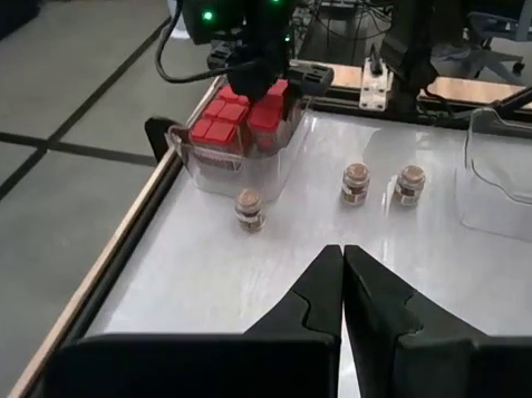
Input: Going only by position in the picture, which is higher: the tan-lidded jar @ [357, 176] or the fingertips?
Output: the tan-lidded jar @ [357, 176]
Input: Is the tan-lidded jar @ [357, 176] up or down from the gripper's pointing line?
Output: down
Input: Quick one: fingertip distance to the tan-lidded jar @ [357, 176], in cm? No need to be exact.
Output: 43 centimeters
